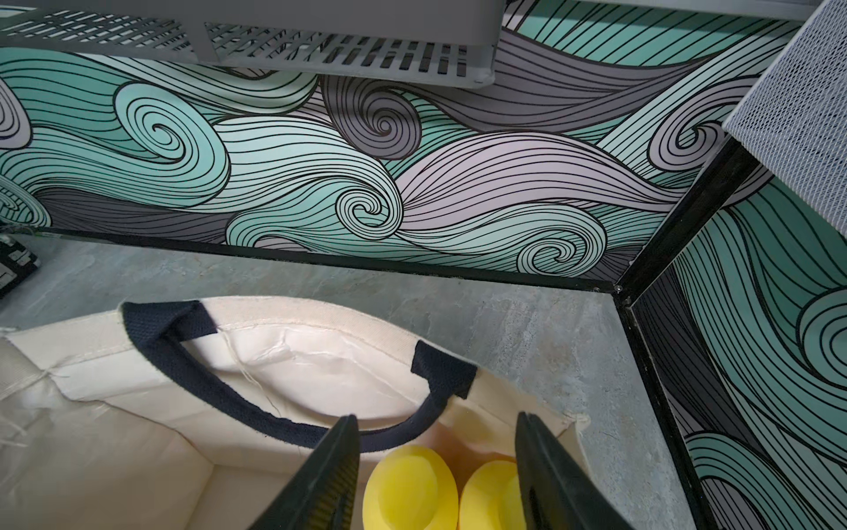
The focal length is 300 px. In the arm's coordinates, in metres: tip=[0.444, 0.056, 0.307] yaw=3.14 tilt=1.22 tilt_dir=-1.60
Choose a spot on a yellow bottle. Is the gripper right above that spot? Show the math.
Yellow bottle: at (410, 490)
Spot straight below the gripper: (421, 481)
Error right in the image ≈ -0.005 m
Error up in the image ≈ -0.003 m
Image right, in the arm's axes = (cos(yaw), sin(yaw)) = (cos(3.14), sin(3.14)) = (-1.000, 0.002)
Image up, in the arm's axes = (-sin(yaw), cos(yaw)) = (-0.002, -1.000)
Move = error right * image right + error up * image up = -0.005 * (-1.000, 0.002) + (-0.003) * (-0.002, -1.000) = (0.005, 0.003) m
Target = tip + move = (0.444, 0.056) + (0.005, 0.003) = (0.449, 0.059) m
Length of the move = sqrt(0.005^2 + 0.003^2) = 0.006 m
Lined up (within 0.02 m)? 0.006 < 0.02, so yes
